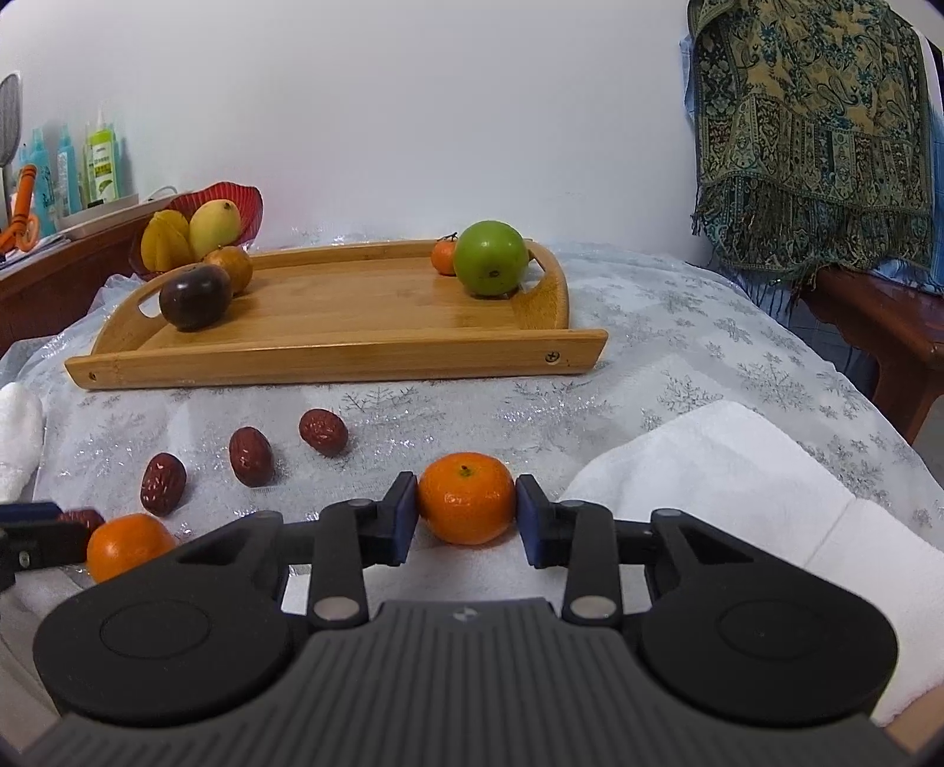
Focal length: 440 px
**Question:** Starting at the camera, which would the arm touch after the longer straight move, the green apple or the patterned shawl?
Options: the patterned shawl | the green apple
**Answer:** the patterned shawl

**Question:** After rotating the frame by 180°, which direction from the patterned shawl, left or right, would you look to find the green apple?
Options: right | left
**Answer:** right

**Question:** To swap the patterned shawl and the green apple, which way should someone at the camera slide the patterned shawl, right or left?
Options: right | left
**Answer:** left

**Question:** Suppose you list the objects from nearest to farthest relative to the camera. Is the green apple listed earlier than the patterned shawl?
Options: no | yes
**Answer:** yes

